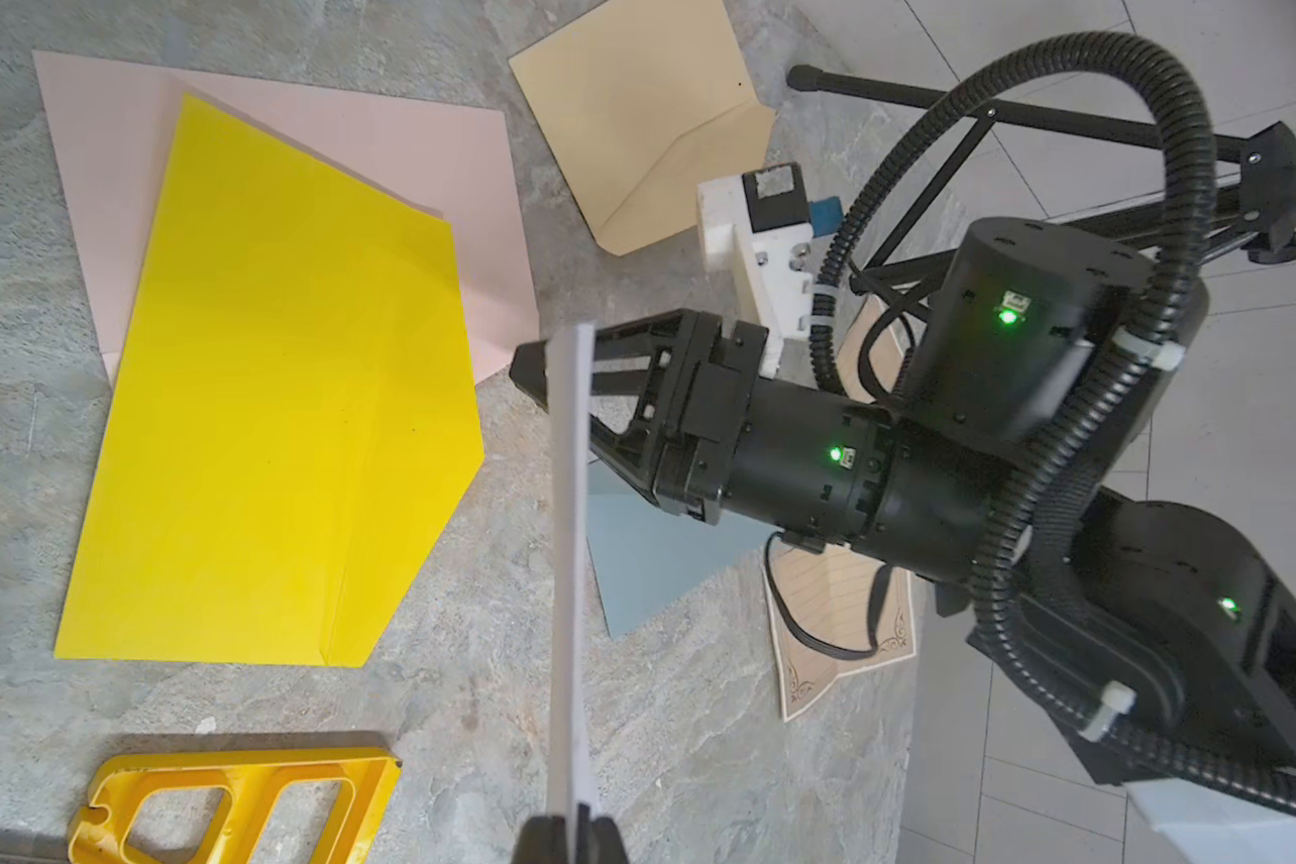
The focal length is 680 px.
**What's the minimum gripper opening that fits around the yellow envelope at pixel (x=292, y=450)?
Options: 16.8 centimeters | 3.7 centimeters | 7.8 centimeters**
16.8 centimeters

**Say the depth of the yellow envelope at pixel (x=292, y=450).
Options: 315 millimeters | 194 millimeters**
315 millimeters

